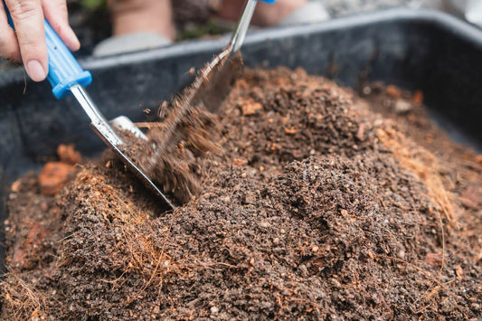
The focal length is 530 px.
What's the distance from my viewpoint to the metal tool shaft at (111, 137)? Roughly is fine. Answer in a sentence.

The distance from the camera to the metal tool shaft at (111, 137) is 49 cm.

